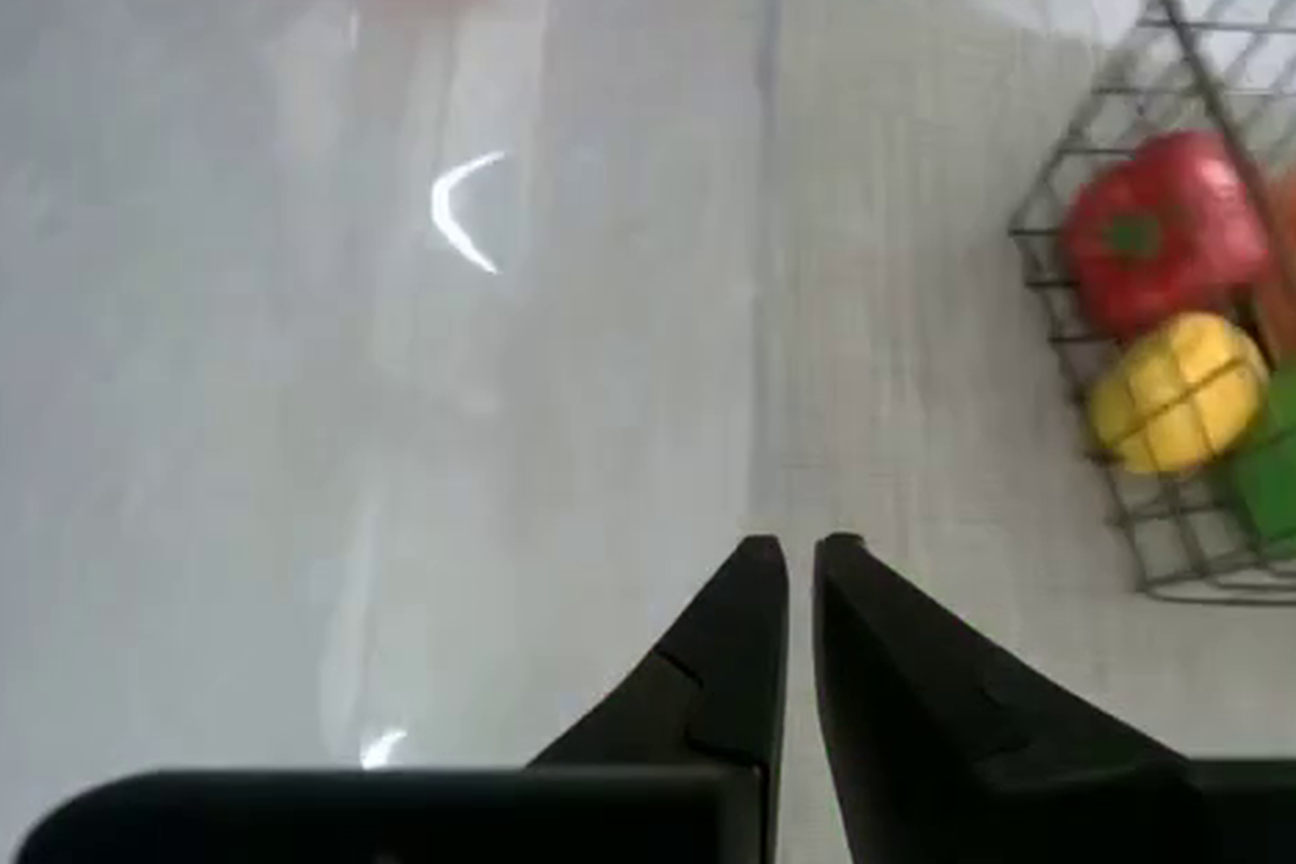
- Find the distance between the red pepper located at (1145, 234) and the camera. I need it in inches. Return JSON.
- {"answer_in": 13.1}
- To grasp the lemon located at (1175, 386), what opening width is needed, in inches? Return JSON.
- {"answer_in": 2.5}
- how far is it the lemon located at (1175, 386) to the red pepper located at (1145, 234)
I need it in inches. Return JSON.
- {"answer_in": 2.4}
